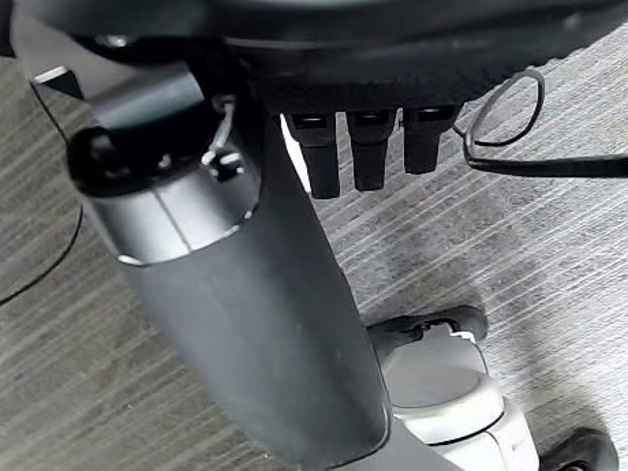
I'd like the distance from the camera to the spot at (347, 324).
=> 92 mm
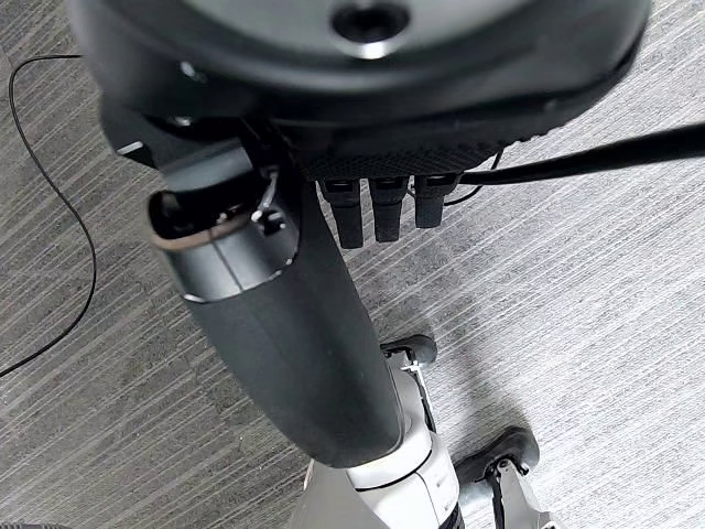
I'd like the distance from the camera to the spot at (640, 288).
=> 527 mm
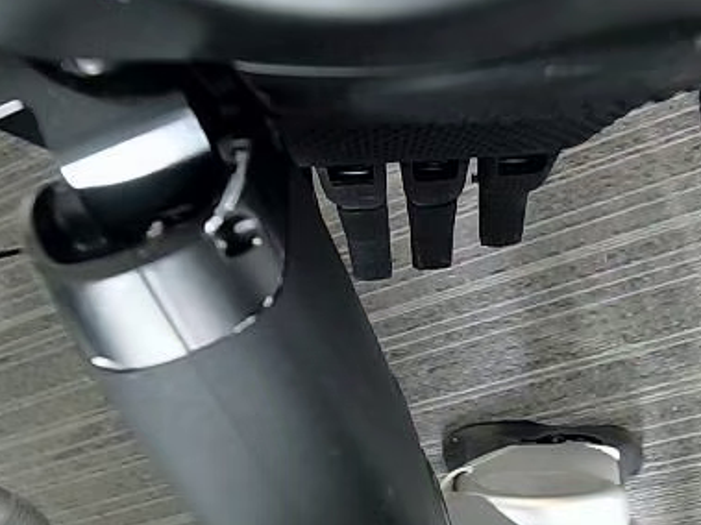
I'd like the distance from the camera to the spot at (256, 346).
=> 66 mm
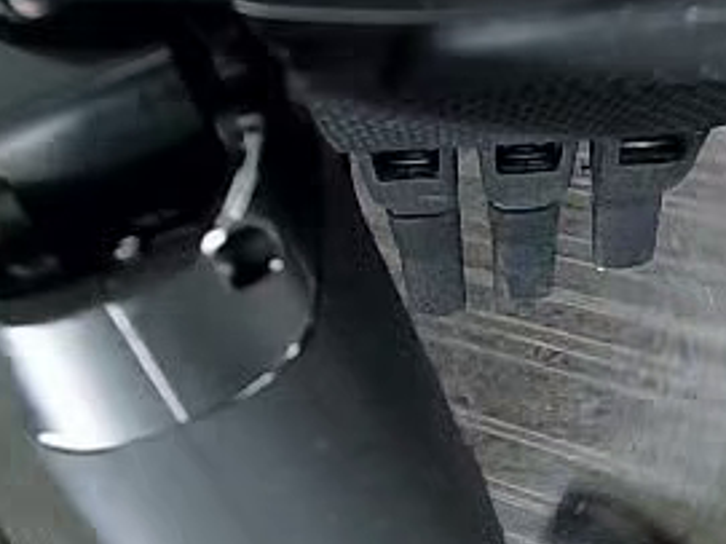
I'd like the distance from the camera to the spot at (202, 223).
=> 66 mm
